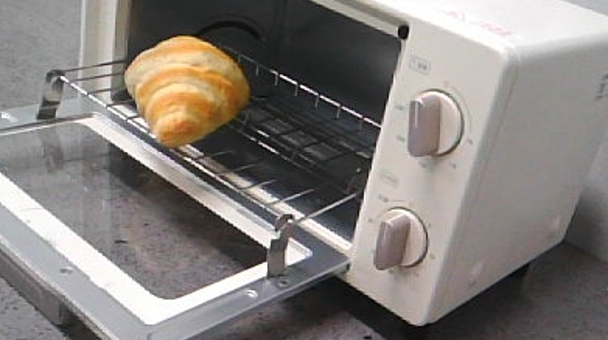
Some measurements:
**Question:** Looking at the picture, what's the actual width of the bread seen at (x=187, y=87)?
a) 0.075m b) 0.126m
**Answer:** a)

